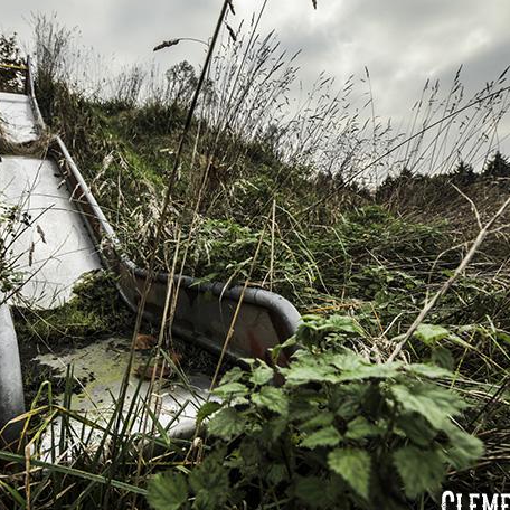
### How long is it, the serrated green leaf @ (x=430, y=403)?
89 mm.

